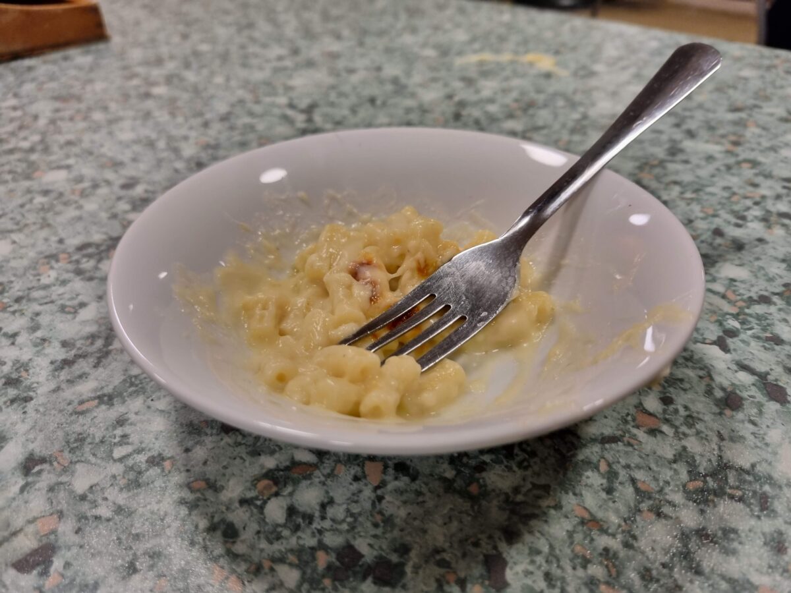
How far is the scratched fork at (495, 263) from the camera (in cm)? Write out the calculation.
Opposite edges: (374, 352), (719, 51)
Physical size ≈ 16.2 cm
Apparent size = sqrt((719 - 374)^2 + (352 - 51)^2) = 458 px
Focal length ≈ 590 px
Distance from the camera = focal length * physical size / apparent size = 590 * 16.2 / 458 = 20.9 cm
